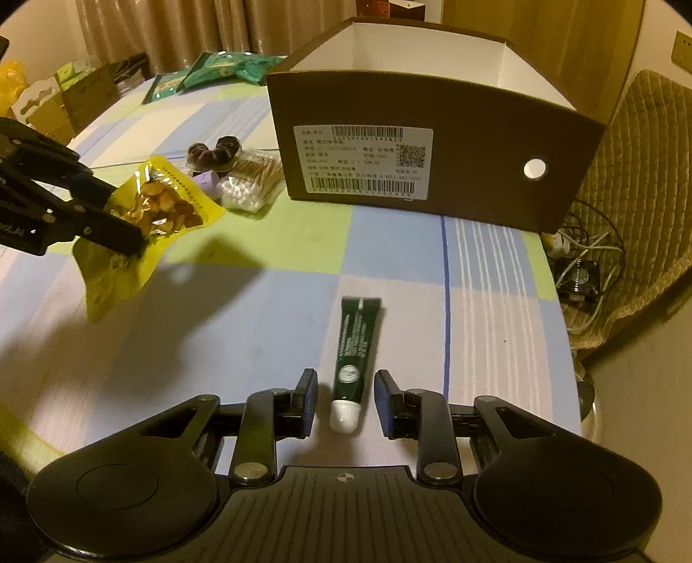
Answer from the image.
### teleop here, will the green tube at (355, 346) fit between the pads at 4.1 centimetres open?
Yes.

